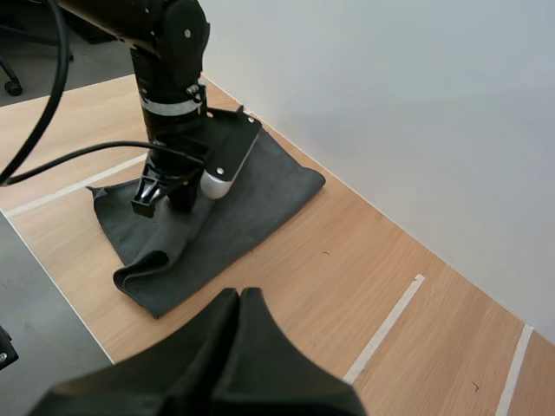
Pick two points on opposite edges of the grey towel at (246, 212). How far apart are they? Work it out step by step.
Physical span ≈ 32.4 cm
Opposite edges: (119, 254), (320, 188)
Span in the image = √((320 - 119)² + (254 - 188)²) = 212 px
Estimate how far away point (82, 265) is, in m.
0.410
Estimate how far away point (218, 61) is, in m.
0.683
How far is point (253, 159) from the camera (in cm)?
60.1
